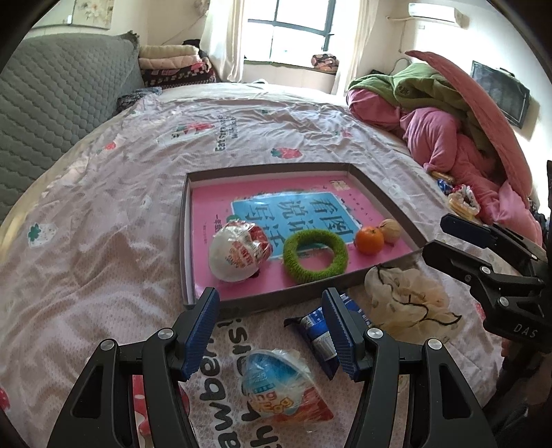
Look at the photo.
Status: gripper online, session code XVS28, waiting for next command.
1. From the camera, how far is the red-and-white wrapped egg near (x=238, y=252)? Measure in millimetres. Reply in plain English.
Roughly 184 mm from the viewpoint.
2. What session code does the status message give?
XVS28
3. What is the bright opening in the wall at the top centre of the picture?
a window
4. So how far away from us is the point near (x=392, y=231) in this picture? Measure in millimetres. Reply in plain English.
Close to 255 mm.
5. Depth-wise, how much farther is the shallow brown cardboard tray near (x=185, y=241) than the blue foil packet near (x=319, y=336)? Measure in millimetres. Reply in plain English.
Approximately 66 mm.
6. Is the bed near (x=104, y=214) set back farther from the camera than point (x=137, y=267)?
yes
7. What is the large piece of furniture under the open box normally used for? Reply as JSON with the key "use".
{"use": "sleeping"}
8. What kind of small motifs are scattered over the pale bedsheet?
red and green flowers
